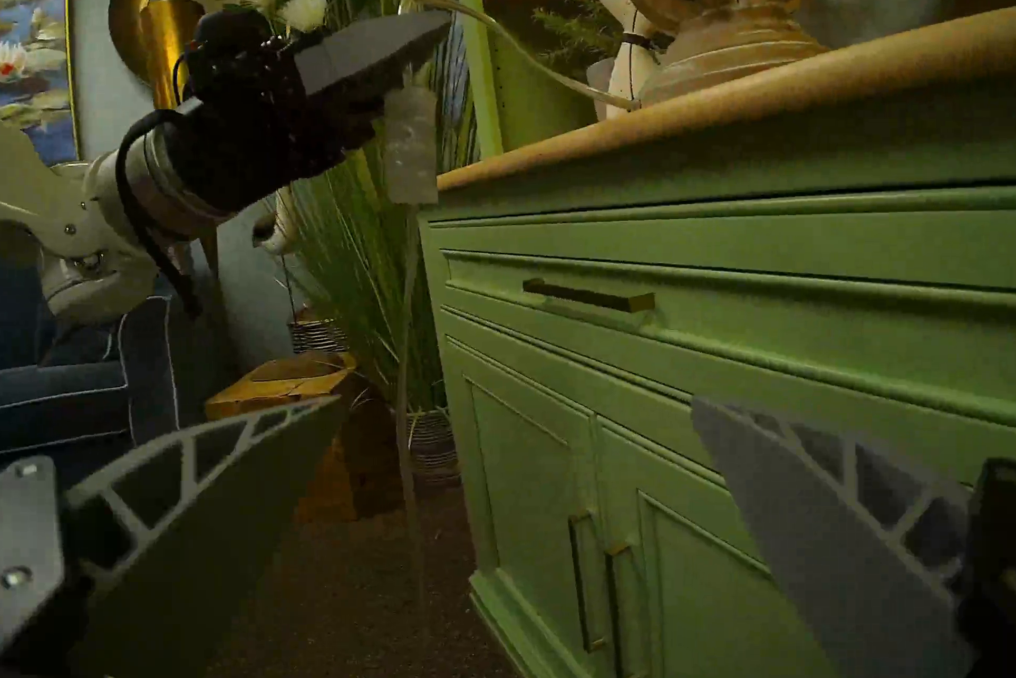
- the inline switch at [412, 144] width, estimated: 0.03 m
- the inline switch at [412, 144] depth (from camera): 0.27 m
